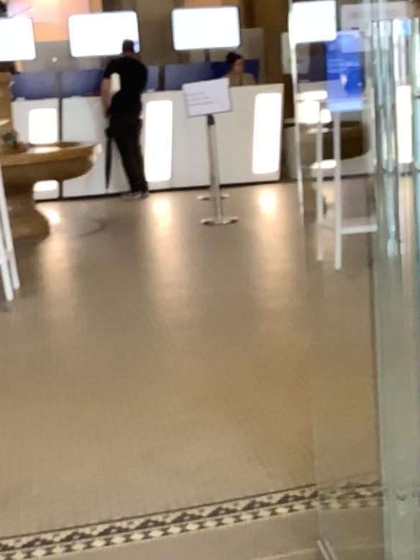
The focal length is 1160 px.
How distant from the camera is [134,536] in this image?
3.76 metres

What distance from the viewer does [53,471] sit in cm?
440

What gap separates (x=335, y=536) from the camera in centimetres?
364

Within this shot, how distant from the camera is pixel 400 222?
6.56ft

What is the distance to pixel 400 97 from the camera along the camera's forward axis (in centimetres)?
197
